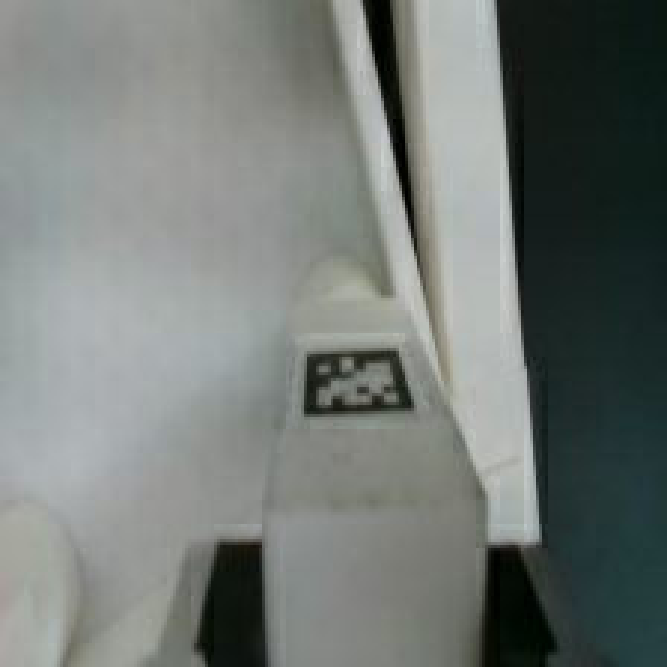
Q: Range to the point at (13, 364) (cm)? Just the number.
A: 14.8
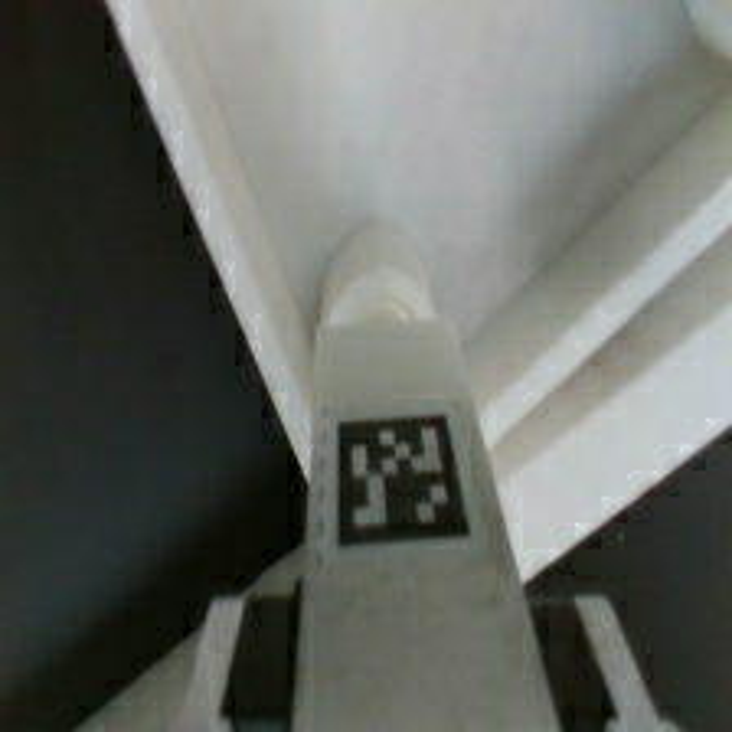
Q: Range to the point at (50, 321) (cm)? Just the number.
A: 15.3
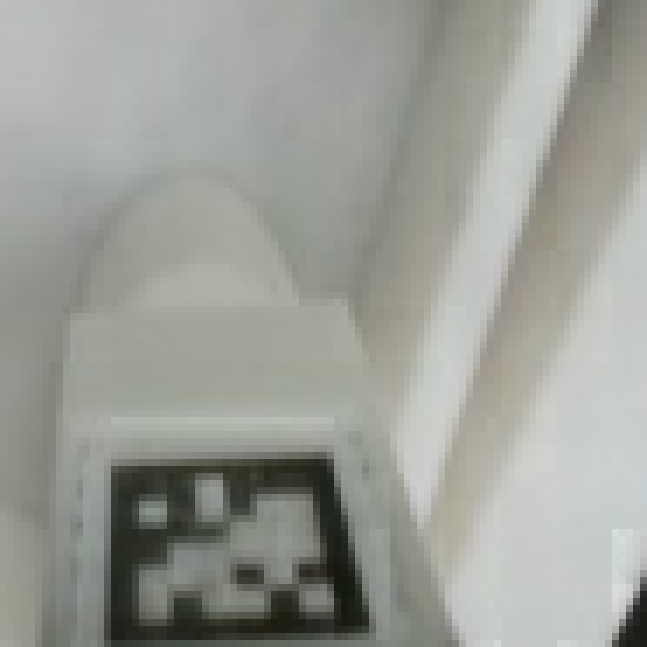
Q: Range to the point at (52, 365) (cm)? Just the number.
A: 14.6
